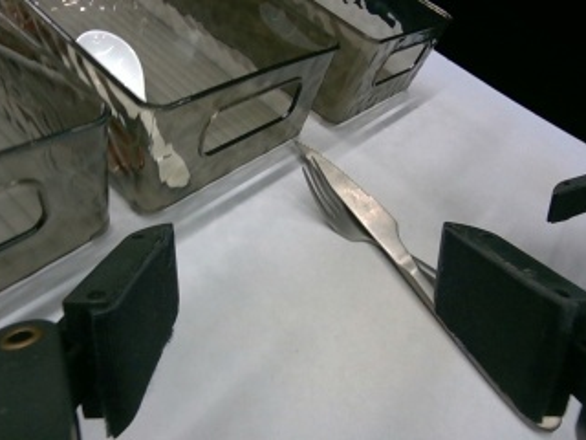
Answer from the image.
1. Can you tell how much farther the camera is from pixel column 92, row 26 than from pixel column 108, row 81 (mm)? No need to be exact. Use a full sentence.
Taking pixel column 108, row 81 as the reference, pixel column 92, row 26 is farther away by 149 mm.
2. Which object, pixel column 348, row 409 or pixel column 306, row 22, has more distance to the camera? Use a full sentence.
Of the pair pixel column 348, row 409 and pixel column 306, row 22, the one farther out is pixel column 306, row 22.
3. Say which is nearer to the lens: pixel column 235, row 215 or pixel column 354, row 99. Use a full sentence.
In this photo, of pixel column 235, row 215 and pixel column 354, row 99, the one closer to the camera is pixel column 235, row 215.
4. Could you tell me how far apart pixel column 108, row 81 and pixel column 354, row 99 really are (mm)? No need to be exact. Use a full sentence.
The direct distance between pixel column 108, row 81 and pixel column 354, row 99 works out to 203 mm.
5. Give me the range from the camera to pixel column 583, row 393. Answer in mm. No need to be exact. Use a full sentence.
The estimated depth of pixel column 583, row 393 from the camera is 69 mm.
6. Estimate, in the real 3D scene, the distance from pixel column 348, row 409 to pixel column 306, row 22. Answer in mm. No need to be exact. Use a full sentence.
distance from pixel column 348, row 409 to pixel column 306, row 22 is roughly 239 mm
